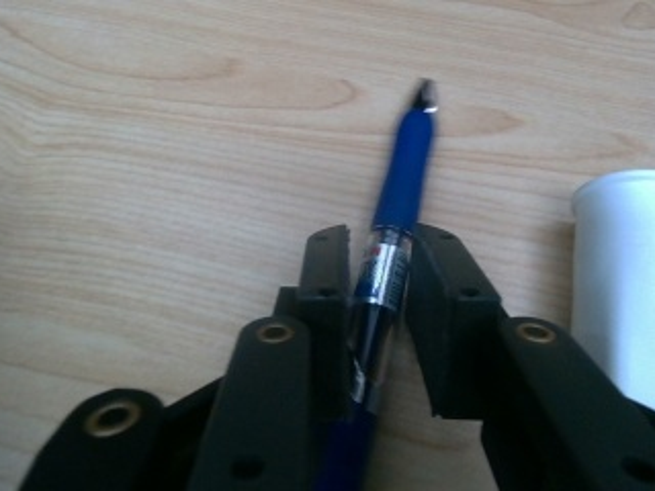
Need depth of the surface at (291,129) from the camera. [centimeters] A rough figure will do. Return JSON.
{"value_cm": 14}
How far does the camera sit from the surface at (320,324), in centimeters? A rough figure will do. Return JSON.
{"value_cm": 7}
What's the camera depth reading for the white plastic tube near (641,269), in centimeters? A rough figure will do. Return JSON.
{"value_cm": 9}
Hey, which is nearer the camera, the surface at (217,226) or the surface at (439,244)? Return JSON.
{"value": "surface at (439,244)"}
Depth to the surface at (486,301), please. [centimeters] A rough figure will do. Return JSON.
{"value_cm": 7}
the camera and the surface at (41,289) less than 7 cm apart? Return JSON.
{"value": false}
